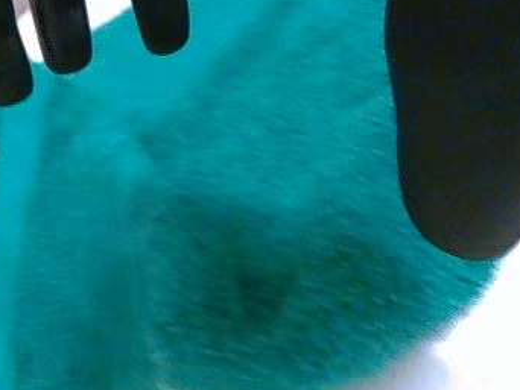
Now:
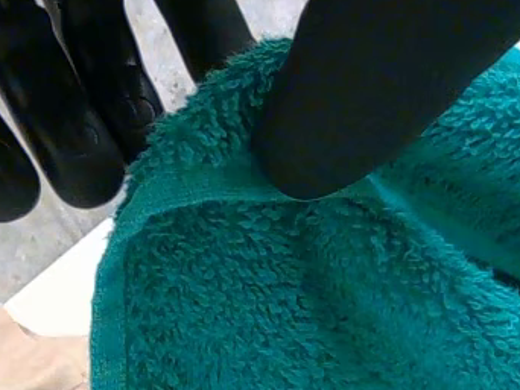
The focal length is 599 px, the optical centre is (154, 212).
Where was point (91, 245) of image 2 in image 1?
hidden
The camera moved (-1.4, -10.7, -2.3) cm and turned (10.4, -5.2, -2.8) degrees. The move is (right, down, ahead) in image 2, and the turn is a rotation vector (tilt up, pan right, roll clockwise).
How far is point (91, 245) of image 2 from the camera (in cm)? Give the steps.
Same point in image 1: hidden, so can't triangulate
Estimated depth ≈ 68.5 cm
